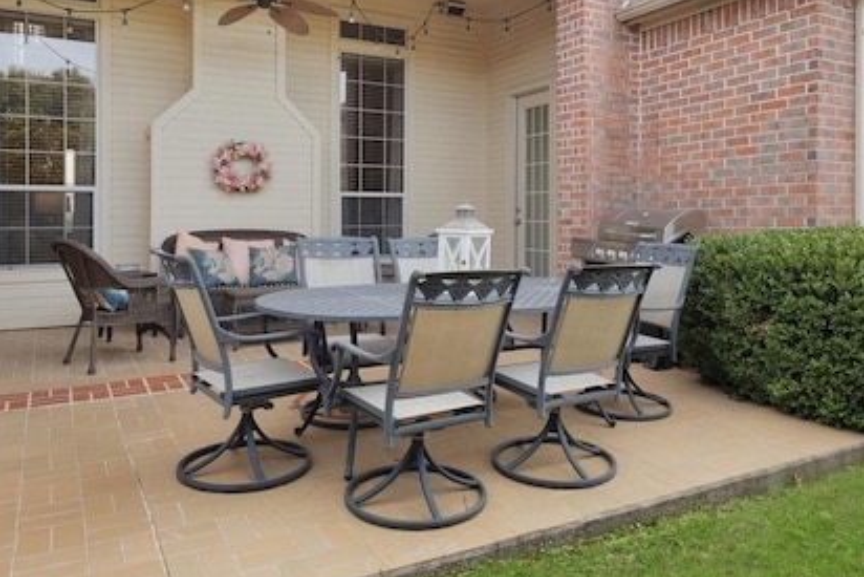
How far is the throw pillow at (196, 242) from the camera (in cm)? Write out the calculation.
Edge pixels: (175, 241), (219, 244)
Physical span ~ 40.0 cm
Apparent span = sqrt((219 - 175)**2 + (244 - 241)**2) = 44 px
Focal length ~ 680 px
Distance = focal length * physical span / apparent span = 680 * 40.0 / 44 = 618.2 cm
